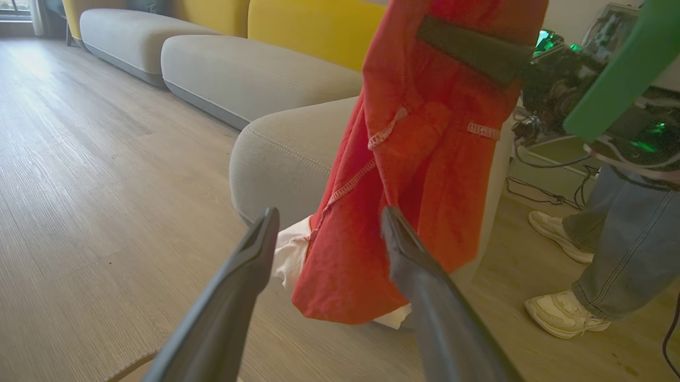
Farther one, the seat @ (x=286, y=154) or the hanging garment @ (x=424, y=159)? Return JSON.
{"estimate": "seat"}
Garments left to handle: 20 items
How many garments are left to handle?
20 items
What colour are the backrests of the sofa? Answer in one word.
Yellow
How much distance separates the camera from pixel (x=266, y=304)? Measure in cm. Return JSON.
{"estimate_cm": 59.9}
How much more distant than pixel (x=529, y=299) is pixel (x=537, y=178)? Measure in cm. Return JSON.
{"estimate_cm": 77.7}
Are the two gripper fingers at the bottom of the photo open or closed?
The two gripper fingers are open, with a gap between their tips.
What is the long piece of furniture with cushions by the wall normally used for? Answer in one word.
Sitting
